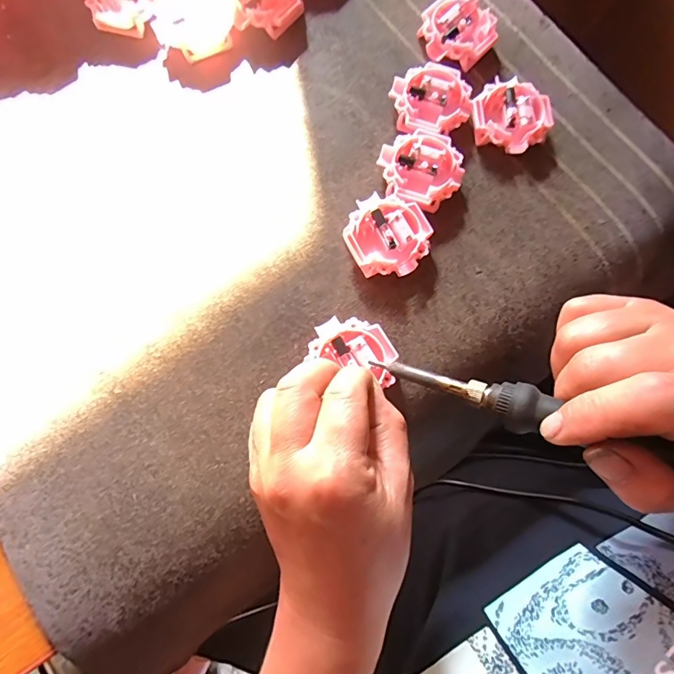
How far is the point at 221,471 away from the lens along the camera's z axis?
24.8 cm

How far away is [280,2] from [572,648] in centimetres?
44.8

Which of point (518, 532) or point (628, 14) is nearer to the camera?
point (518, 532)

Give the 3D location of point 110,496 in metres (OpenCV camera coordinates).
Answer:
(-0.131, 0.092, 0.245)

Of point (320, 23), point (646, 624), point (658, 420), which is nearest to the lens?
point (658, 420)

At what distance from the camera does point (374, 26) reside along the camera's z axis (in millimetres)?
317

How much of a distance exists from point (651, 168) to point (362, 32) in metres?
0.230

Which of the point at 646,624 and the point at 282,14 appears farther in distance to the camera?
the point at 282,14

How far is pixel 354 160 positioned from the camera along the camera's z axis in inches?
11.54

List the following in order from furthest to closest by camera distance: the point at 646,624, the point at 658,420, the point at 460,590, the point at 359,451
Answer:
the point at 460,590 → the point at 646,624 → the point at 359,451 → the point at 658,420

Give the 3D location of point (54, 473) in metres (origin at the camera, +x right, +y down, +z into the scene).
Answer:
(-0.165, 0.080, 0.248)

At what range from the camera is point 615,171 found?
0.964 feet

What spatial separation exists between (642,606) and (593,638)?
31 millimetres

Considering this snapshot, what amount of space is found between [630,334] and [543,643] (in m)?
0.182

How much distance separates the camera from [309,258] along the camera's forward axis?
0.277 metres

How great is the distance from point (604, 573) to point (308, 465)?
207 millimetres

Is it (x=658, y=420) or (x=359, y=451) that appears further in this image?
(x=359, y=451)

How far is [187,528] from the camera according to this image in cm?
24.1

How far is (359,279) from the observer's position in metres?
0.275

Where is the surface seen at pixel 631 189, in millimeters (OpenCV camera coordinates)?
(202, -101, 290)

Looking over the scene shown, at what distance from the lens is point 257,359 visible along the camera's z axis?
0.865ft

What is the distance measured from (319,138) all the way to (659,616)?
339 mm

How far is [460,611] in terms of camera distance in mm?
281
